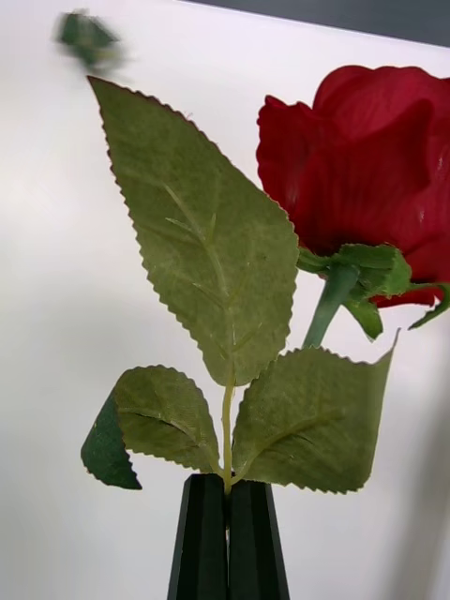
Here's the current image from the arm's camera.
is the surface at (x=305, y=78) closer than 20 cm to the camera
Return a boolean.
false
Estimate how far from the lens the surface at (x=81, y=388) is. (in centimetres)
The surface at (x=81, y=388) sits about 33.6 cm away.
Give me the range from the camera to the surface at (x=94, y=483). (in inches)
Close to 12.6 in.
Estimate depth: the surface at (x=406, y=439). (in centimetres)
Around 29.8 cm.
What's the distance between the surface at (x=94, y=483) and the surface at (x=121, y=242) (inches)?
8.7 in
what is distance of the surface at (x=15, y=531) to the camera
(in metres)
The camera is 0.318 m from the surface at (x=15, y=531).
